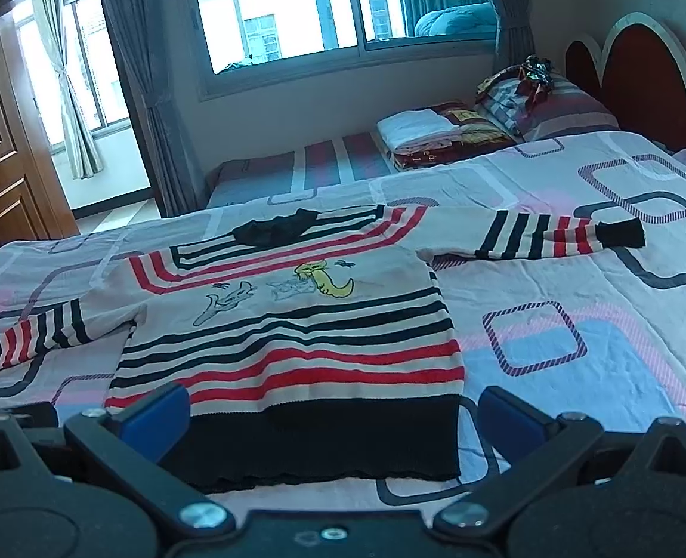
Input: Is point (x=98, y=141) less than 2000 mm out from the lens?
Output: no
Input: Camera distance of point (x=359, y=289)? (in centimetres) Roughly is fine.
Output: The depth is 61 cm.
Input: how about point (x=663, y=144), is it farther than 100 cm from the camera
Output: yes
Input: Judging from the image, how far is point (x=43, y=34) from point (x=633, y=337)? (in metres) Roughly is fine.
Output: 4.49 m or so.
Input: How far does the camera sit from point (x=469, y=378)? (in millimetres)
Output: Depth: 442 mm.
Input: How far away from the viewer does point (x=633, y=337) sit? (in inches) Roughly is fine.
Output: Depth: 17 in.
